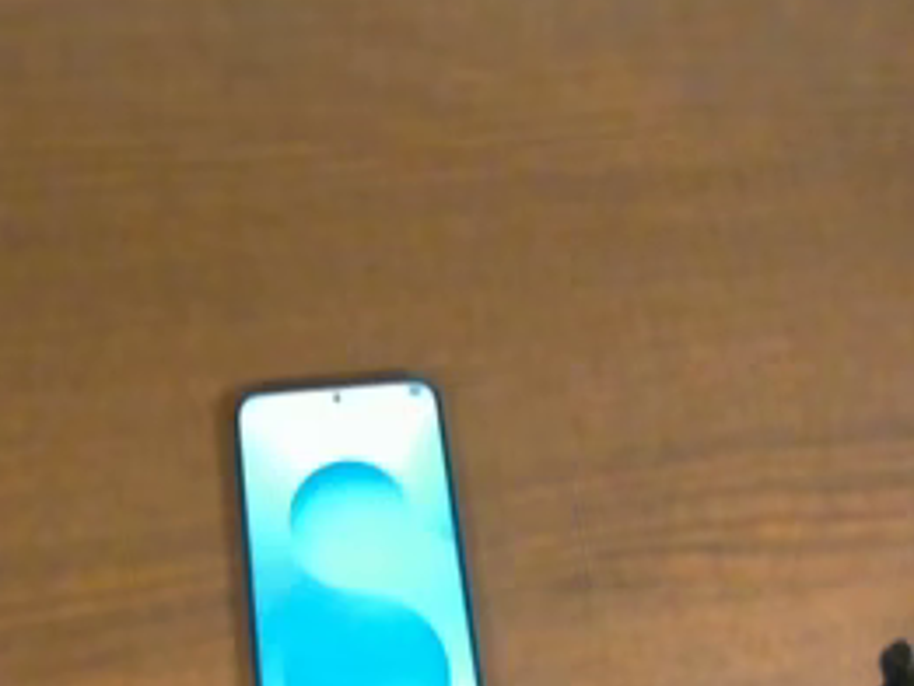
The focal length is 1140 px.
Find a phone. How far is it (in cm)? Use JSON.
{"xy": [365, 652], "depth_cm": 39.1}
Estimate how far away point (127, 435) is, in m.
0.417
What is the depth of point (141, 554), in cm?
40.1
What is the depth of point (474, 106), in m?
0.487
